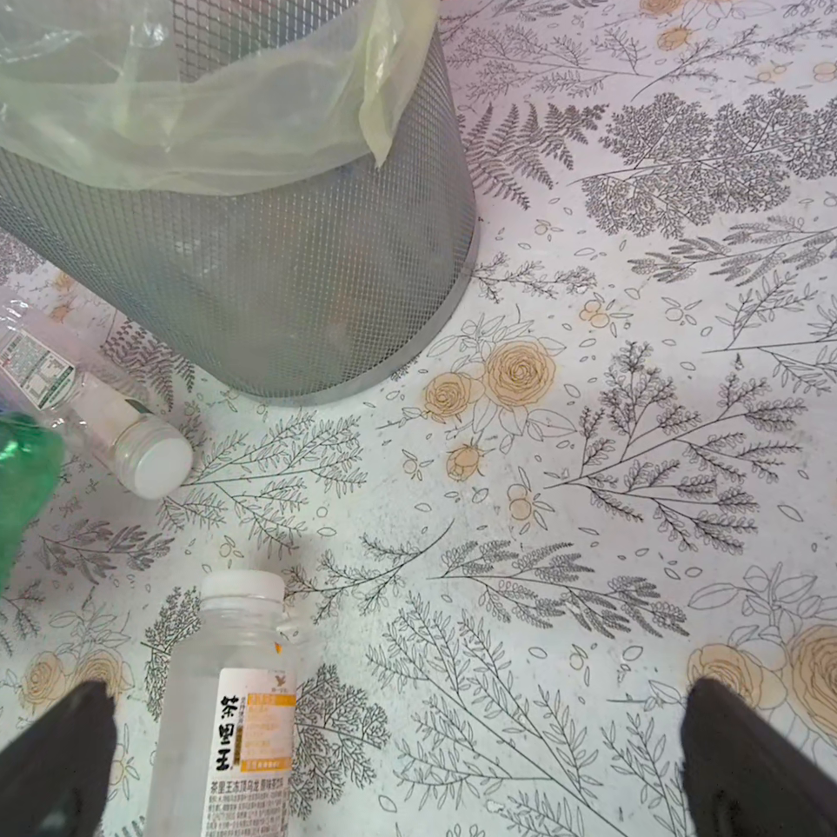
TCP approach offset of the white-capped bottle at (10, 355) (cm): 29.2
the white-capped bottle at (10, 355) lateral offset from jaws (cm): left: 25.0
